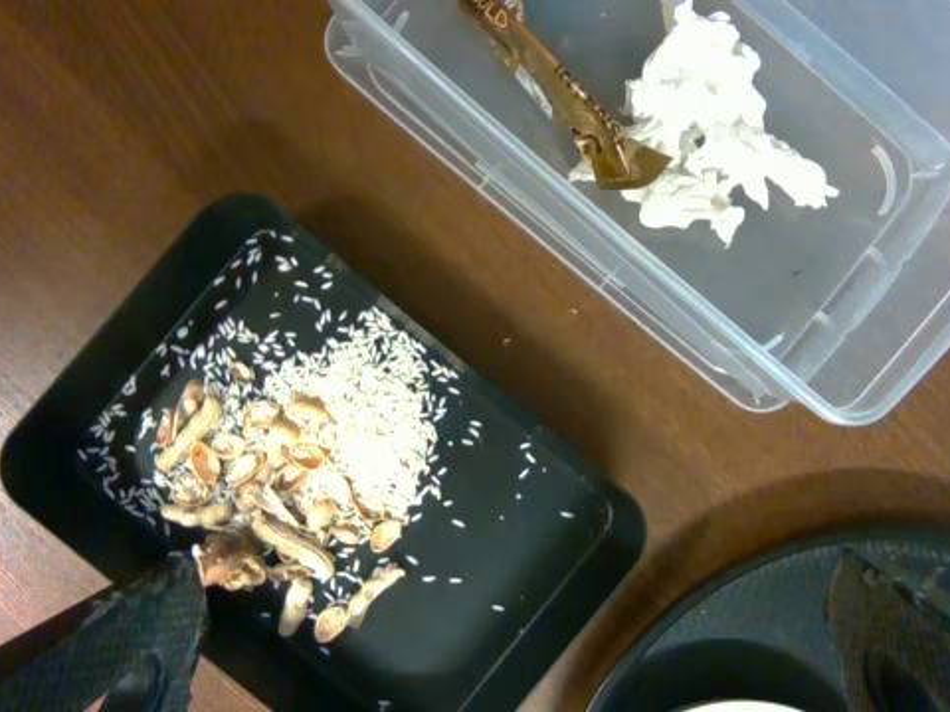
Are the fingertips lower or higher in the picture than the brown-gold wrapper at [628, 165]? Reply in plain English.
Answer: The fingertips are lower in the picture.
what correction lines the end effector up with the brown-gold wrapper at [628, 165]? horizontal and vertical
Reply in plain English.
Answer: Move the gripper 0.051 m right and 0.020 m up.
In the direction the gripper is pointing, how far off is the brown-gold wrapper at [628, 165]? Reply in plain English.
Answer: About 0.251 m.
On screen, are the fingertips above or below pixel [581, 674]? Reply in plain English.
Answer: The fingertips appear above pixel [581, 674] in the shot.
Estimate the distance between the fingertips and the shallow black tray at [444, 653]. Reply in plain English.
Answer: Roughly 0.281 m.
